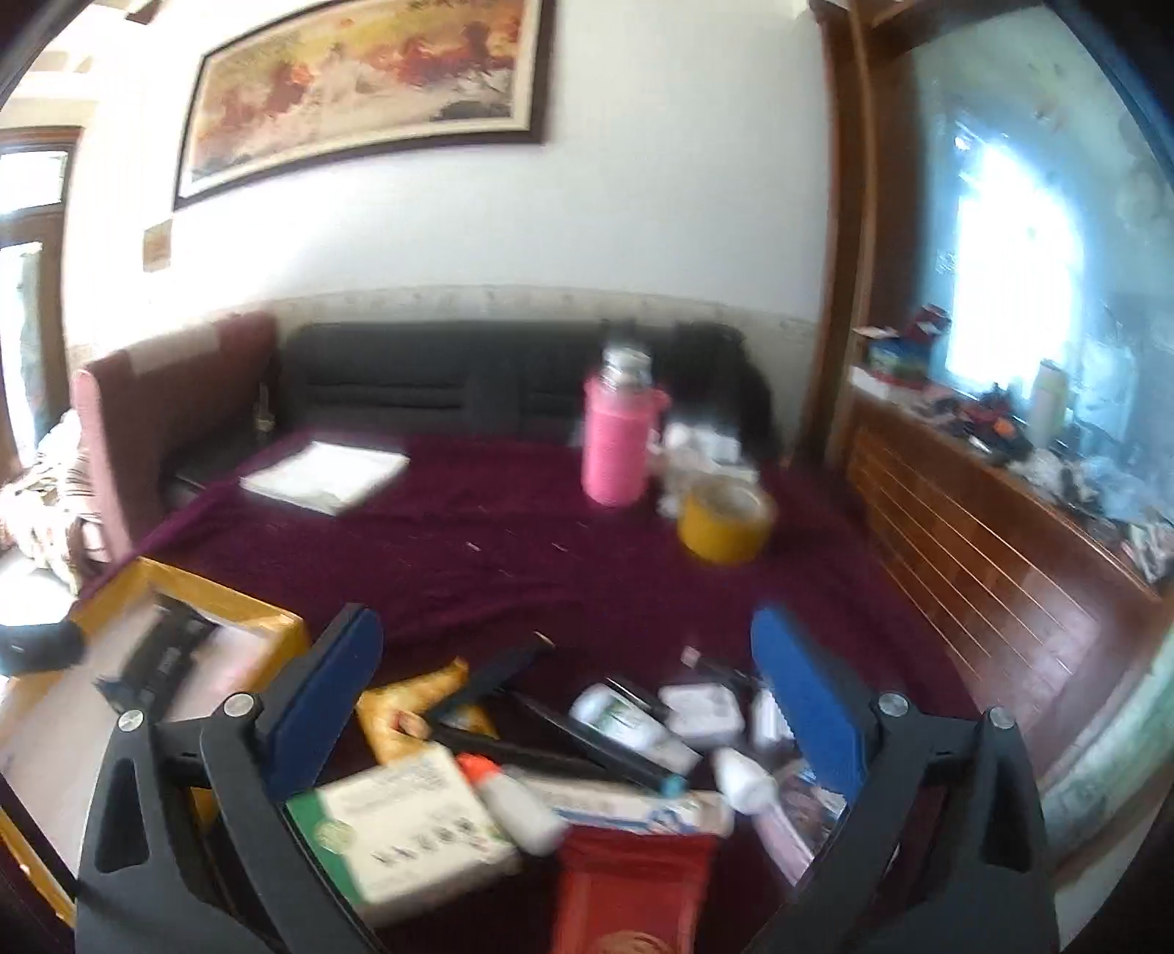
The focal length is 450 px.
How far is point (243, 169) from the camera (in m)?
1.252
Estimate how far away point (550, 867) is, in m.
0.176
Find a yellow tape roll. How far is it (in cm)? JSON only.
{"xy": [727, 518], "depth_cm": 44.7}
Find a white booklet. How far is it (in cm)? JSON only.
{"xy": [328, 478], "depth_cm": 55.1}
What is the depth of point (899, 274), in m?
1.045
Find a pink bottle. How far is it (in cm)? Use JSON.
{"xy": [625, 405], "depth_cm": 50.3}
